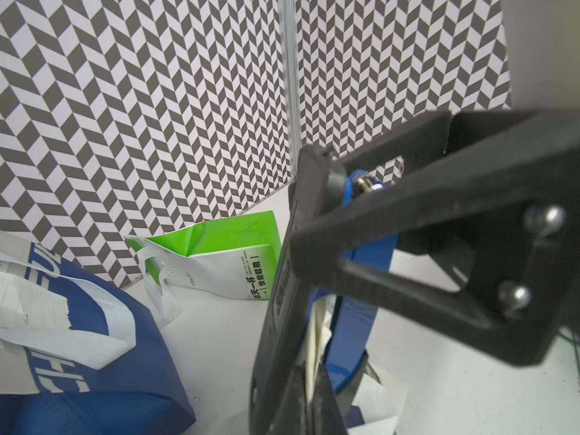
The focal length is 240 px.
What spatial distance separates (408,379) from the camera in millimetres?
310

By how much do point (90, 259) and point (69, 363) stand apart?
334 millimetres

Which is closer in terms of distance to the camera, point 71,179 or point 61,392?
point 61,392

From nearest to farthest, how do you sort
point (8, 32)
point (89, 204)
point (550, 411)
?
1. point (550, 411)
2. point (8, 32)
3. point (89, 204)

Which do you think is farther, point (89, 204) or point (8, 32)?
point (89, 204)

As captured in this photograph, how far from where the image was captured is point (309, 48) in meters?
0.683

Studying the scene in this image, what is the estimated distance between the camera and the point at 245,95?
647mm

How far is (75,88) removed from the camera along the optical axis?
0.396 m

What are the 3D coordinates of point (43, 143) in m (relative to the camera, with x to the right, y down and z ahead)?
(-0.363, -0.101, 0.381)

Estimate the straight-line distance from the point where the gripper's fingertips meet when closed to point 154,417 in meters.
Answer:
0.239

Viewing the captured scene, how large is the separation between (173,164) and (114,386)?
42.8cm

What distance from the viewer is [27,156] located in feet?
1.218

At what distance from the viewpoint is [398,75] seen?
1.929 feet

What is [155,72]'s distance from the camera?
0.473 meters

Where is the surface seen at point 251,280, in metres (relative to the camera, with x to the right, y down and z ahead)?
(-0.065, 0.104, 0.416)

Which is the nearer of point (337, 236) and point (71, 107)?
point (337, 236)

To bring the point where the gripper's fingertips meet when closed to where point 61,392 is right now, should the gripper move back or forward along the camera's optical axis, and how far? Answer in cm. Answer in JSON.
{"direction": "forward", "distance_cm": 7.2}

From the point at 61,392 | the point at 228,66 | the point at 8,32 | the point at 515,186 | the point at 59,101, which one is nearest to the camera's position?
the point at 515,186

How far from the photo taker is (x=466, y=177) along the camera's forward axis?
2.35 inches

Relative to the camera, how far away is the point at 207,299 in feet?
1.485

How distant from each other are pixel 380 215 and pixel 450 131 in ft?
0.243

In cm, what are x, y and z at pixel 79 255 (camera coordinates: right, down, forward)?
(-37.4, 6.6, 44.4)

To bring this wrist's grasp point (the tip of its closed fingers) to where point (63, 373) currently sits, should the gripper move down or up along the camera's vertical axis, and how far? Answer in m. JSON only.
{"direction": "down", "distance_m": 0.051}

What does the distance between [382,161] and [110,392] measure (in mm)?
258

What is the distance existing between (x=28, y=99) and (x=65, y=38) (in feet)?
0.315

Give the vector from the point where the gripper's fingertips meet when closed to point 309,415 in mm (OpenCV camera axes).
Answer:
(2, -2, -24)

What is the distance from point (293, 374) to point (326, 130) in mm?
747
